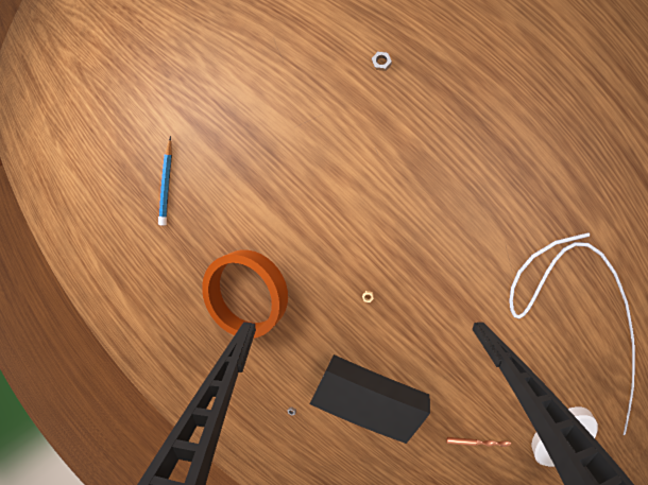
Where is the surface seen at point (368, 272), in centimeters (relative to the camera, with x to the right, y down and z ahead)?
(4.2, 2.8, 30.4)

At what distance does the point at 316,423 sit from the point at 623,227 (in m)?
0.42

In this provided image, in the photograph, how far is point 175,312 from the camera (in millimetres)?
380

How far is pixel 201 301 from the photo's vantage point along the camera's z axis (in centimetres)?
36.4

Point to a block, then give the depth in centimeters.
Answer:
[371, 400], 29.3 centimeters

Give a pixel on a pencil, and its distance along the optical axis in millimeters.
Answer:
[165, 185], 338 millimeters

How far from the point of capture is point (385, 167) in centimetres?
28.2

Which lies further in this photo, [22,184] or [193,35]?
[22,184]

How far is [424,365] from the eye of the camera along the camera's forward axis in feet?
1.01

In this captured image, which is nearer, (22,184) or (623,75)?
(623,75)

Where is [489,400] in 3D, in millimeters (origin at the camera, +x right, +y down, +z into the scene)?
(184, 175, 295)

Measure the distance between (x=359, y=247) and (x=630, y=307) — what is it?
31.8cm

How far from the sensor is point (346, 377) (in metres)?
0.30

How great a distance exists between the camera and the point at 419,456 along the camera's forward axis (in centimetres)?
33.0

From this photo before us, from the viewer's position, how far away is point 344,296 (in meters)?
0.32

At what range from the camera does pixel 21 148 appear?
443mm

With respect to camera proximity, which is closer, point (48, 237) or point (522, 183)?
point (522, 183)

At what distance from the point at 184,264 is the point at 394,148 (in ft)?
0.89

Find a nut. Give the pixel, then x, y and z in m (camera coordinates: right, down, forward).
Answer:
[367, 299], at (0.042, 0.056, 0.307)

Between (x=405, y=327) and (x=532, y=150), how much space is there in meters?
0.21
